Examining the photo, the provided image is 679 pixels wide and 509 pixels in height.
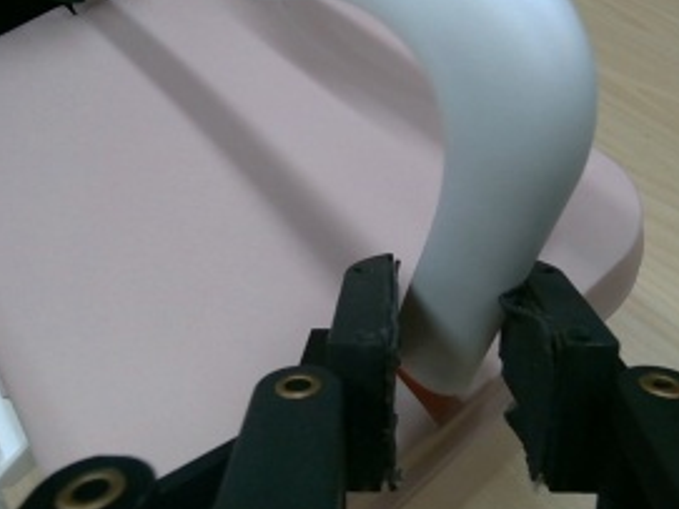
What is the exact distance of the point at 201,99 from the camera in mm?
200

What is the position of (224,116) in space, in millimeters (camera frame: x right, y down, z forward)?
(-39, -47, 193)

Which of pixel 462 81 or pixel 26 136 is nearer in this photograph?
pixel 462 81

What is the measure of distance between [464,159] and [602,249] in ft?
0.297

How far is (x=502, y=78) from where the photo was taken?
0.225ft

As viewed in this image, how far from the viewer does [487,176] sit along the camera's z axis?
0.075m

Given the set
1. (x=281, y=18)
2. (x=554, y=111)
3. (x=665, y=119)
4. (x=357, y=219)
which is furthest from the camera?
(x=665, y=119)

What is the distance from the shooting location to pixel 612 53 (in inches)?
14.35

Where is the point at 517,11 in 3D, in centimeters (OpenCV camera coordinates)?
(2.2, -3.0, 6.6)

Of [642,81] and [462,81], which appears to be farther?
[642,81]

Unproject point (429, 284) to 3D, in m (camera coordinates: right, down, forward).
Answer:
(0.016, 0.005, 0.091)

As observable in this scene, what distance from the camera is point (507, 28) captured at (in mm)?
67

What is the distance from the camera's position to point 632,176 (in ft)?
1.006

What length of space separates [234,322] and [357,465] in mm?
69

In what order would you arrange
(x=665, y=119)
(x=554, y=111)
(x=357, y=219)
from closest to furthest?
(x=554, y=111), (x=357, y=219), (x=665, y=119)

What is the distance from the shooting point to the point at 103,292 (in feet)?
0.509

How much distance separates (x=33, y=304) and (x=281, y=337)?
0.074 metres

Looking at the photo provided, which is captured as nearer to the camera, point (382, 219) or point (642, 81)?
point (382, 219)

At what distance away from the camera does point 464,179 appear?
78 millimetres

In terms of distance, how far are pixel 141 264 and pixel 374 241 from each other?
6.6 cm

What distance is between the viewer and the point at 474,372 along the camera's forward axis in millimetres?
105

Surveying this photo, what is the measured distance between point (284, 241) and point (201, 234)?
0.087ft
